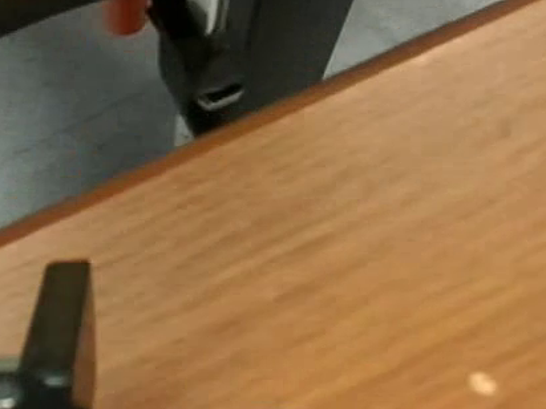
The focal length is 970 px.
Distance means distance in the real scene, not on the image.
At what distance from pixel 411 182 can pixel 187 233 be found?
55mm

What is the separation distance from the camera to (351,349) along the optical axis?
22.7cm

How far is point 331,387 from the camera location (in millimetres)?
224

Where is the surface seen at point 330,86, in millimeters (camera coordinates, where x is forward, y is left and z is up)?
(246, -14, 30)

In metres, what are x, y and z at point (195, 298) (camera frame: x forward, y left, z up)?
(0.226, 0.018, -0.022)

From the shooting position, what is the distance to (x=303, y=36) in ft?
2.103

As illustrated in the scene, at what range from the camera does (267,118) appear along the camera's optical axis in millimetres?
240

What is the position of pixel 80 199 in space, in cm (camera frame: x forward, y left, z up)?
(23.2, 4.7, 0.1)

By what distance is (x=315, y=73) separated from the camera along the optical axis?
71.3cm

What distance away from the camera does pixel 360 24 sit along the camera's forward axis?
1073 millimetres

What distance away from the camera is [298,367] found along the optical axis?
22.5 cm

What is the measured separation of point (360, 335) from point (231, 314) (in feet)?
0.099

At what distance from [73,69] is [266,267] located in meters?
0.848

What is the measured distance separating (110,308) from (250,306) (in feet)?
0.106

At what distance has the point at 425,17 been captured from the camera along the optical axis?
1084mm

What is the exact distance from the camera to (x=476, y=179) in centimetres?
24.1

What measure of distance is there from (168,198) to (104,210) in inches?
0.61
